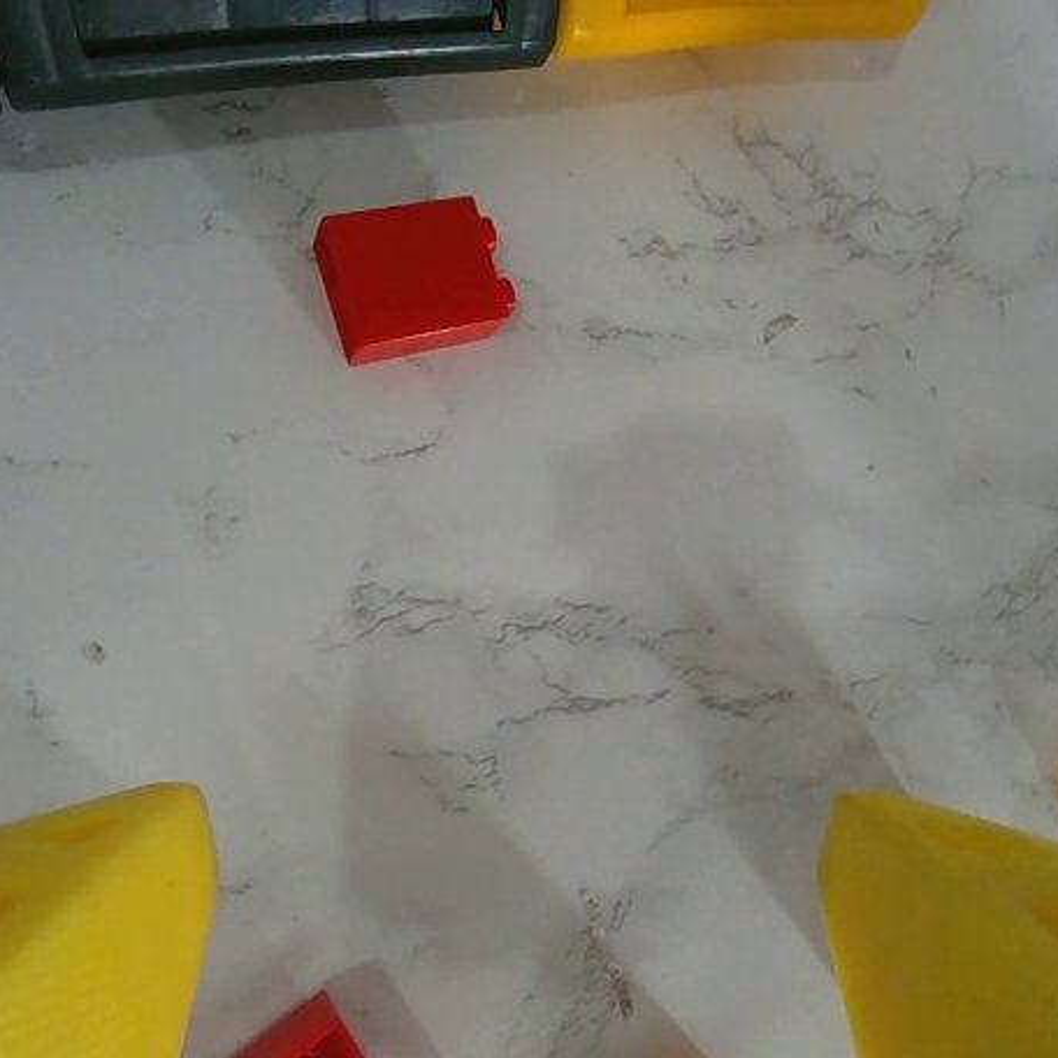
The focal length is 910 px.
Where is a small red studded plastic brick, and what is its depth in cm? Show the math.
Location: (411, 279)
Edge pixels: (329, 294), (490, 259)
Span in pixels = √((490 − 329)² + (294 − 259)²) = 165 px
Real span ≈ 4.0 cm
Distance from the camera = focal length × real span ÷ span in pixels = 910 × 4.0 ÷ 165 = 22.1 cm
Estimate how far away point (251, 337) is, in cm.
21.2
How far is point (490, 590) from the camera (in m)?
0.225
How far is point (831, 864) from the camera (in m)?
0.093
